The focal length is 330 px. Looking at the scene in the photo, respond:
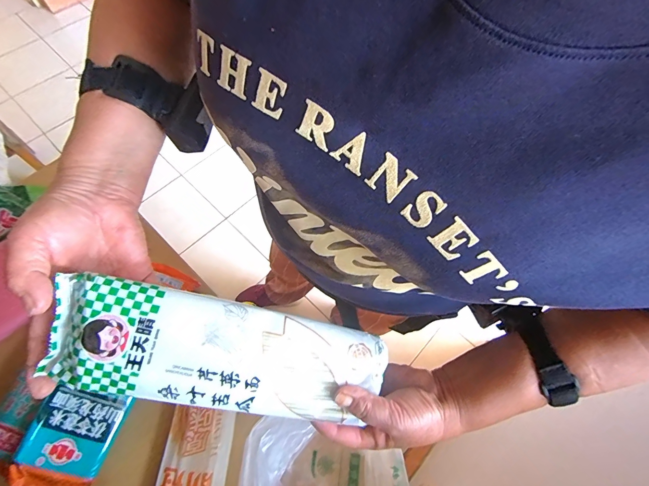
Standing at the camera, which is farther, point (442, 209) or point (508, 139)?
point (442, 209)

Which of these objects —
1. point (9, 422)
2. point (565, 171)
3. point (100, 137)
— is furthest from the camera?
point (9, 422)

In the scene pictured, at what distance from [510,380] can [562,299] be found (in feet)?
0.507

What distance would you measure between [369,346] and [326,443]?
20.2 centimetres

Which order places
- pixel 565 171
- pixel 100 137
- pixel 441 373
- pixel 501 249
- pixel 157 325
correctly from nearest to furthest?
pixel 565 171 → pixel 501 249 → pixel 157 325 → pixel 100 137 → pixel 441 373

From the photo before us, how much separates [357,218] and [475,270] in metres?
0.066

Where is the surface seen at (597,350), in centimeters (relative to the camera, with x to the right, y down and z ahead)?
(22.3, 8.8, 27.0)

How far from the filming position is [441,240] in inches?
6.54

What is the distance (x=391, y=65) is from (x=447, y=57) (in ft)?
0.072

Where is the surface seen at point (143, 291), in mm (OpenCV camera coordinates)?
(-135, 36, 247)

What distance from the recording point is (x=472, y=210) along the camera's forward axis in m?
0.154

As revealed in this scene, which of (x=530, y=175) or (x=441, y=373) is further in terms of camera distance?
(x=441, y=373)

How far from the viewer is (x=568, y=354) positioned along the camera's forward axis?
28.0 centimetres

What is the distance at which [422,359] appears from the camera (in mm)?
1148

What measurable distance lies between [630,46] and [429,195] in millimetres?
82

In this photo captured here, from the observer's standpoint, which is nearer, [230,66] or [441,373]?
[230,66]

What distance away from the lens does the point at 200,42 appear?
0.176m

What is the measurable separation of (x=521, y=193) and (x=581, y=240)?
0.036 metres

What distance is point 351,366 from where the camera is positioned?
0.290m

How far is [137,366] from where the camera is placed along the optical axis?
9.57 inches

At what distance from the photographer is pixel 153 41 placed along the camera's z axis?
0.283 metres

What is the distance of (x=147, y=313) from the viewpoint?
24.3cm

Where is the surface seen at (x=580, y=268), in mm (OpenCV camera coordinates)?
(122, 12, 158)
